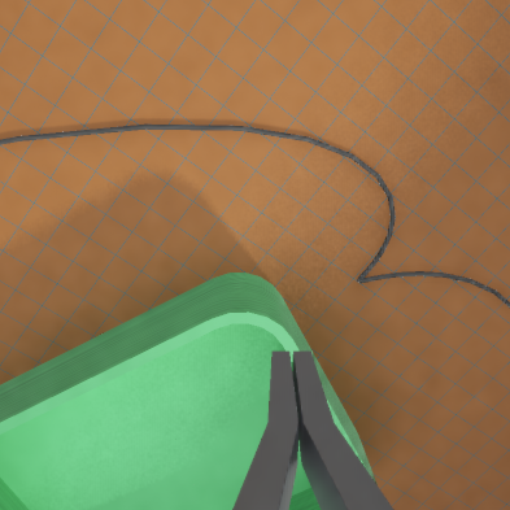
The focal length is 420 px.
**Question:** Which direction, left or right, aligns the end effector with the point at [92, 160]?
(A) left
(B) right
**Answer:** A

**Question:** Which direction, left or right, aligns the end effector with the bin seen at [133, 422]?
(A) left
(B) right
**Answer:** A

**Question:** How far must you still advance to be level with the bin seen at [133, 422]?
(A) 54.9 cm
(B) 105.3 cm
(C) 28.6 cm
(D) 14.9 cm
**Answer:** D

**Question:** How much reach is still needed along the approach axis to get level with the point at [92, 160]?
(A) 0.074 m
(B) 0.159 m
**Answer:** B

